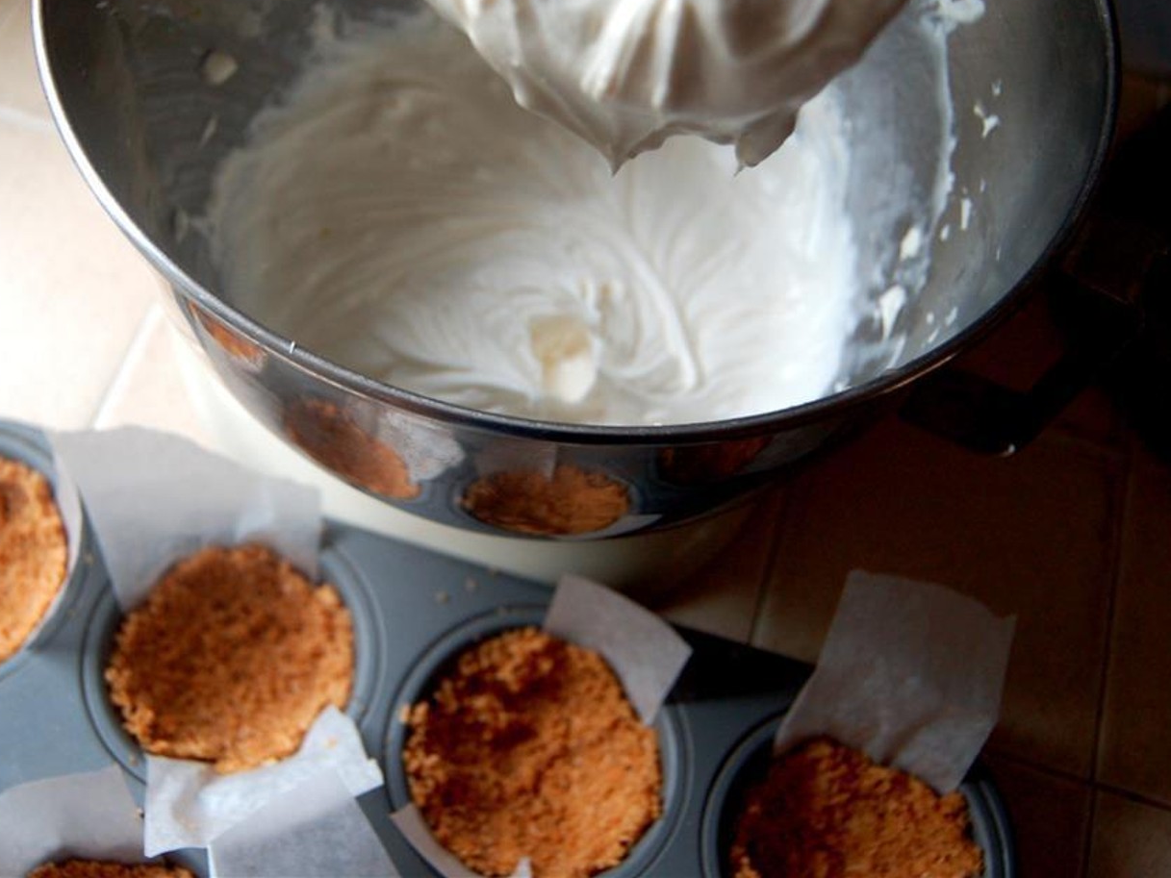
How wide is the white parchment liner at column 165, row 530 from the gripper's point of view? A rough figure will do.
5 cm.

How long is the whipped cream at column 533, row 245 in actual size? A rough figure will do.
17 cm.

